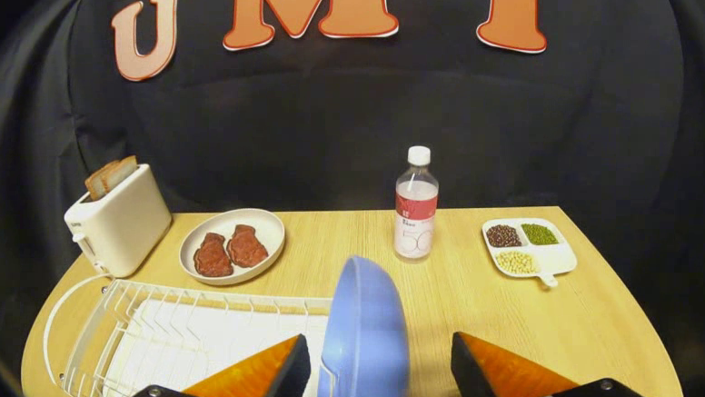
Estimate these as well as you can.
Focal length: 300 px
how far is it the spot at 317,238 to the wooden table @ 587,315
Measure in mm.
458
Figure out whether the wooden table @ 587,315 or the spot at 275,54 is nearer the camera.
wooden table @ 587,315
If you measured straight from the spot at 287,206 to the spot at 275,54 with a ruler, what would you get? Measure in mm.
394
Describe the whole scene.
A wooden table stands in front of a dark backdrop decorated with large orange letters. On it are a white toaster with bread, a plate with two brown pieces of food, a bottle with a red and white label, a divided dish of beans or grains, and a white wire rack. A blue dish stands upright in front, between the gripper's orange and black fingers.
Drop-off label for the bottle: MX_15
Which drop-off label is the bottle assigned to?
The bottle is assigned to MX_15.
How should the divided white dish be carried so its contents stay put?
Keep it level and move it slowly so the small beans or grains don't spill or mix.
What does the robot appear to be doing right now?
It seems to be handling a blue dish at the dish rack.
